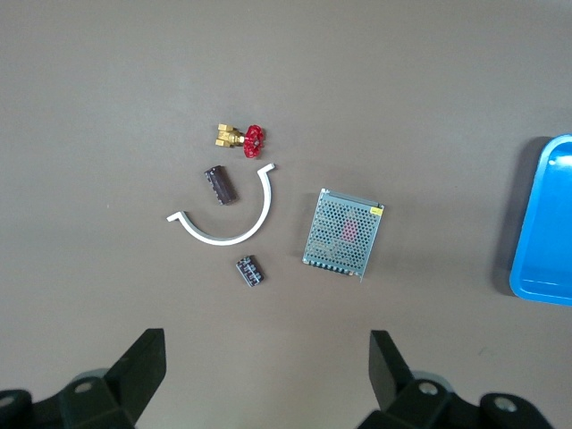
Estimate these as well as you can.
> Farther one, pixel (489, 171) or pixel (201, 379)? Answer in a sentence.
Seen from the camera, of pixel (489, 171) and pixel (201, 379) the further one is pixel (201, 379).
> Based on this photo, what's the distance between pixel (201, 379) and pixel (555, 224) (centimeters)? Answer in a sentence.
The distance separating pixel (201, 379) and pixel (555, 224) is roughly 67.2 centimeters.
> Find out if pixel (458, 307) is farther than 100 centimeters from the camera
No
> What's the z-distance of pixel (135, 93) from the camera (centimeters)? Answer in a sentence.
The camera is separated from pixel (135, 93) by 56.5 centimeters.
> Roughly how far is pixel (458, 307) from pixel (532, 244) in the actual scene (centimeters)? Answer in a sentence.
In the real scene, pixel (458, 307) and pixel (532, 244) are separated by 15.8 centimeters, point to point.
> How far off is pixel (486, 132) from whoever took this picture (centimeters)? Answer in a sentence.
The estimated depth of pixel (486, 132) from the camera is 54.5 centimeters.
> In three-dimensional space, how far apart are pixel (489, 171) and pixel (486, 132) (centimeters)? Answer in a sentence.
The 3D distance between pixel (489, 171) and pixel (486, 132) comes to 6.1 centimeters.
> What's the distance to pixel (532, 244) from the camera position (centimeters)? Answer in a sentence.
From where the picture was taken, pixel (532, 244) is about 56.8 centimeters away.
